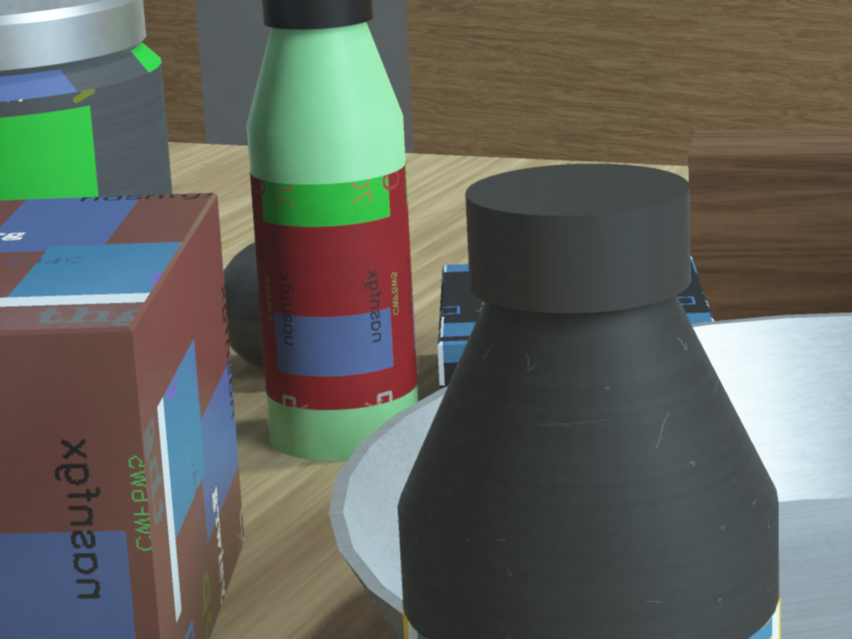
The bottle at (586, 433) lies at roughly 292 mm from the camera.
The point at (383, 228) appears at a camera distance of 616 mm.
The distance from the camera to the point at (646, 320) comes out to 296 mm.
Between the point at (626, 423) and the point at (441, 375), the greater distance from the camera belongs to the point at (441, 375).
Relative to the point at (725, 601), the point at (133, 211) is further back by 236 mm.
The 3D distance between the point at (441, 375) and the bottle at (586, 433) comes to 343 mm.
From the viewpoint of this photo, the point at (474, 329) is 307 mm away.
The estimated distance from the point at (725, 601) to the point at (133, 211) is 267 mm.
